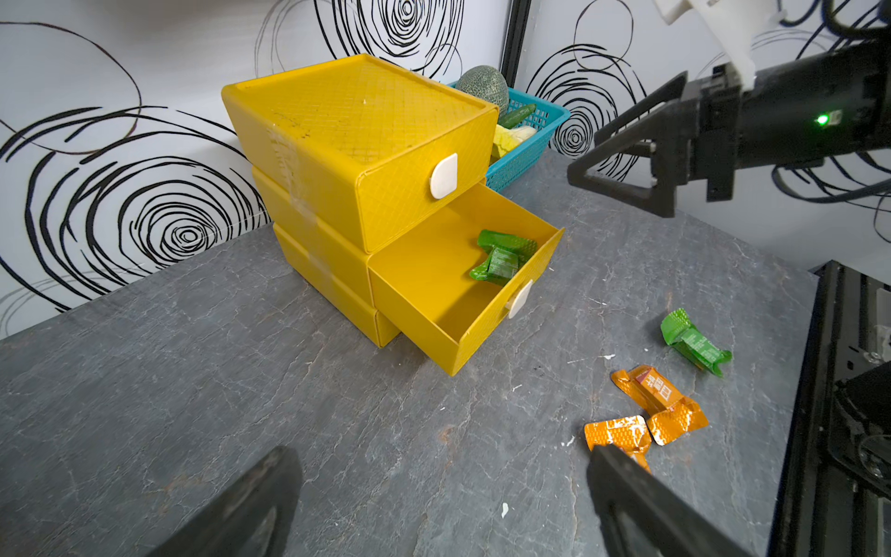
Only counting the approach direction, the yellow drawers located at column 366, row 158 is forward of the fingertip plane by 8 inches.
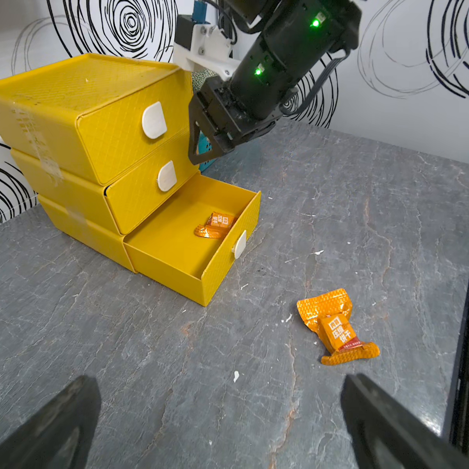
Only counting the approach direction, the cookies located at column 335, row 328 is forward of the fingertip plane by 7 inches.
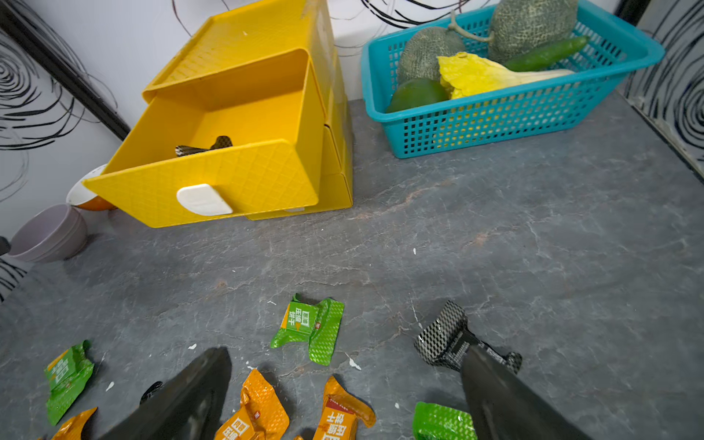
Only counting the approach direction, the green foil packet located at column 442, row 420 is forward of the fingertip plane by 2 inches.
